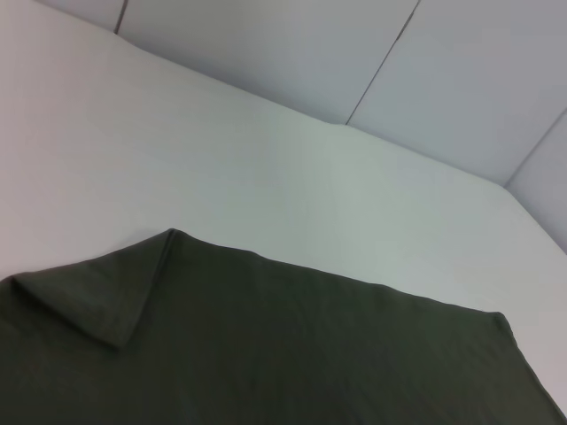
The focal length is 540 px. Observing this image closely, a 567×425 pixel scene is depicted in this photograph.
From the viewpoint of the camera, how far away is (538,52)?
86.3 cm

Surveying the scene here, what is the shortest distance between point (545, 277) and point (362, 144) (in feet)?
1.048

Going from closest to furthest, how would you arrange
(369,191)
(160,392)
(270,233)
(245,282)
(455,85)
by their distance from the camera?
1. (160,392)
2. (245,282)
3. (270,233)
4. (369,191)
5. (455,85)

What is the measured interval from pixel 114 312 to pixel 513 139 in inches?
32.59

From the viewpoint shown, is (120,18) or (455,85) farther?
(455,85)

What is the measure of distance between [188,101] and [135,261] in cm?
32.5

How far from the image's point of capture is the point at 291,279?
1.529 ft

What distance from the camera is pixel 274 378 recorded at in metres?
0.369

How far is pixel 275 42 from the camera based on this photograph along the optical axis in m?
0.767

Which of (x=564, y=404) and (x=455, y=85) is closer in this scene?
(x=564, y=404)

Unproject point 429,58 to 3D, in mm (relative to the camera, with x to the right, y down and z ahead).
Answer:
(232, -241, 833)

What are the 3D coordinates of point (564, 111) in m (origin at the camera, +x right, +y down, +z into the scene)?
(0.499, -0.183, 0.948)

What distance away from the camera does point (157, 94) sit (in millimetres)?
643

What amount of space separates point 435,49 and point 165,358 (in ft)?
2.192

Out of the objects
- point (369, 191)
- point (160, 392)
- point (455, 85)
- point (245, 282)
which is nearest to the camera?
point (160, 392)

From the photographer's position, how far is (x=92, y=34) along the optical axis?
0.694 m

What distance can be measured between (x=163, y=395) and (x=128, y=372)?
25 millimetres

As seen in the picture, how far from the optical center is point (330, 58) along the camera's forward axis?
0.800 metres

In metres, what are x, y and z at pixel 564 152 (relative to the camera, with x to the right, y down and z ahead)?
(0.495, -0.109, 0.941)

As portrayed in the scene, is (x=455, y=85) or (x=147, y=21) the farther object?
(x=455, y=85)

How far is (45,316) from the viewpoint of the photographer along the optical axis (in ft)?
1.067

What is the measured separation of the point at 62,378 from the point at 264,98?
1.882 feet

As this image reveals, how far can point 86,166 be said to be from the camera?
18.33 inches
